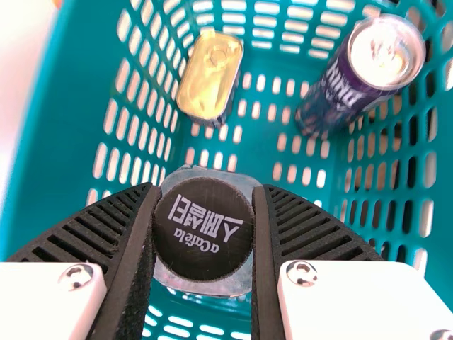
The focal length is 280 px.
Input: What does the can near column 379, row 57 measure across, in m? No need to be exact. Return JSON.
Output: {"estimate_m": 0.05}
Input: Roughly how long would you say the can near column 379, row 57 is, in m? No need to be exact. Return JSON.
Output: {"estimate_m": 0.15}
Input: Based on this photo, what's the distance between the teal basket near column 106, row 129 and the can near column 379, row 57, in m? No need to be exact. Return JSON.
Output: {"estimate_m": 0.20}
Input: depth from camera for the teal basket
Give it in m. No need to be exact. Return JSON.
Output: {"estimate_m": 0.20}
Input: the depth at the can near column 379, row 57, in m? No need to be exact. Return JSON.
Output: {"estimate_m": 0.20}
